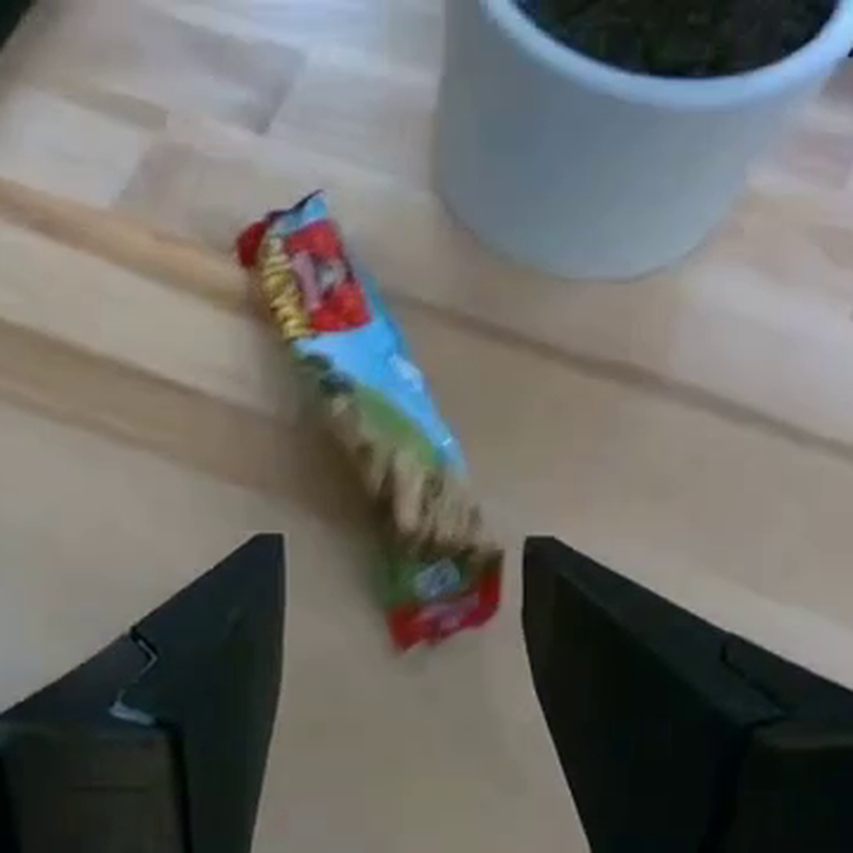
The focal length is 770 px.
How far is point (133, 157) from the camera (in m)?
0.249
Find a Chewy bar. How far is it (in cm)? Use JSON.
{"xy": [439, 579], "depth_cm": 18.2}
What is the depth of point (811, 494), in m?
0.205
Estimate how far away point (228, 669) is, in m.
0.072
